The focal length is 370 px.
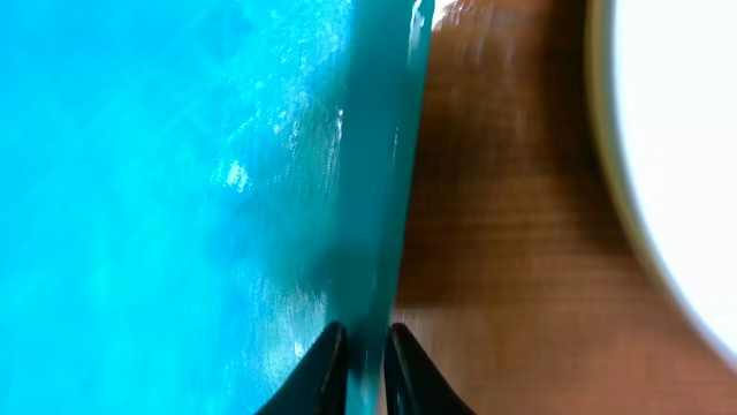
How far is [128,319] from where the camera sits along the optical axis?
0.362ft

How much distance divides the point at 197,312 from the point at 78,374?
0.153 feet

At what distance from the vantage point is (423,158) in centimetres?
9.6

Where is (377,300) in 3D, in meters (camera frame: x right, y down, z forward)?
(0.003, 0.027, 0.105)

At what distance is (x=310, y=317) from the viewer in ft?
0.35

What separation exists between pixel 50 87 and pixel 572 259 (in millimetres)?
146

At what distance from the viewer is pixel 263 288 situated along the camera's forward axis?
105 millimetres

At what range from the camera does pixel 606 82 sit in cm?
7.6

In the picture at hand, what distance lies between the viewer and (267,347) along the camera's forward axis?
10.9 cm

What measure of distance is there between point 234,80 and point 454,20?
0.06 m

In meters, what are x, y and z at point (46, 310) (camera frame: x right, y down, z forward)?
(-0.096, 0.032, 0.112)

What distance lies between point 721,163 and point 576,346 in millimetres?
59

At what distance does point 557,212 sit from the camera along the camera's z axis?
0.318 ft

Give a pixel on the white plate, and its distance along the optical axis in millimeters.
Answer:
(679, 137), 79 millimeters

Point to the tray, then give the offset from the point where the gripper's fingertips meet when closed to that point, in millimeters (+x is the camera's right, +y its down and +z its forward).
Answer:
(173, 173), offset (-51, -44, 5)

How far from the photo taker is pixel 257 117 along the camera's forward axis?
95 mm
